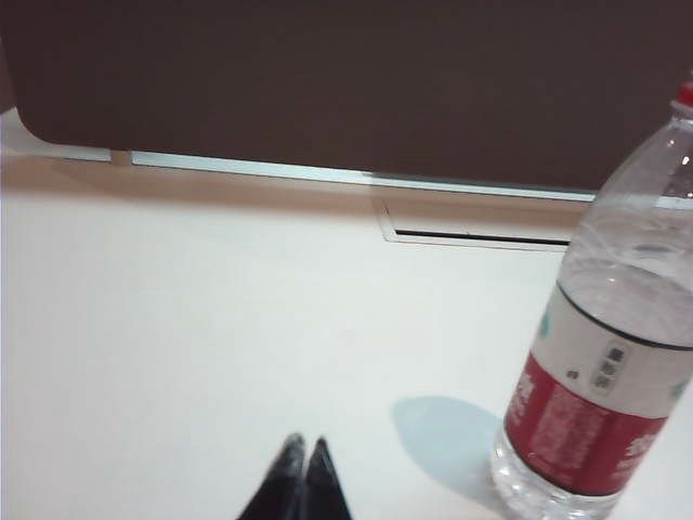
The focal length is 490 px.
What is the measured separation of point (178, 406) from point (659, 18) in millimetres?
617

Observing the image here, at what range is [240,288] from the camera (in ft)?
1.323

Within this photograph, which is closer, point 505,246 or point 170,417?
point 170,417

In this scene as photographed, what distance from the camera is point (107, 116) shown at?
55.1cm

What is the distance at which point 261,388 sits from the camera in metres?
0.311

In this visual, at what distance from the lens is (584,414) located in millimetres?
210

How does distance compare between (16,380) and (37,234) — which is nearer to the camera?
(16,380)

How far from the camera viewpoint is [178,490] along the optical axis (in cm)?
24.5

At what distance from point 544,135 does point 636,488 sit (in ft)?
1.453

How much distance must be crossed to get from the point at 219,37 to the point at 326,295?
11.92 inches

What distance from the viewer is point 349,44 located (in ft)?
1.731

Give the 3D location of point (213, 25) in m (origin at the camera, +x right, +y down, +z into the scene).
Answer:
(-0.145, -0.241, 0.505)

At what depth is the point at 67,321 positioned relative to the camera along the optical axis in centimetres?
34.2

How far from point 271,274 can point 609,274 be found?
0.293 m

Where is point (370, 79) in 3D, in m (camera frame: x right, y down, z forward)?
(0.017, -0.203, 0.551)

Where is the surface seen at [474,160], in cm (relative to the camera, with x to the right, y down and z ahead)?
(15.1, -12.7, 62.4)

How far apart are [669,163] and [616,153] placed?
0.524 m

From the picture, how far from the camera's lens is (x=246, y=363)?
32.9cm

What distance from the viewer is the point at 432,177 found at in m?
0.636

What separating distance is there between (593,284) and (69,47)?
0.547 meters

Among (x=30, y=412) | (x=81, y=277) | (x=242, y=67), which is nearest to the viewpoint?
(x=30, y=412)

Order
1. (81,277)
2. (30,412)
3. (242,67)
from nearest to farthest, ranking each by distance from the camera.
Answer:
(30,412) → (81,277) → (242,67)

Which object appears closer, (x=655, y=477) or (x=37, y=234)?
(x=655, y=477)
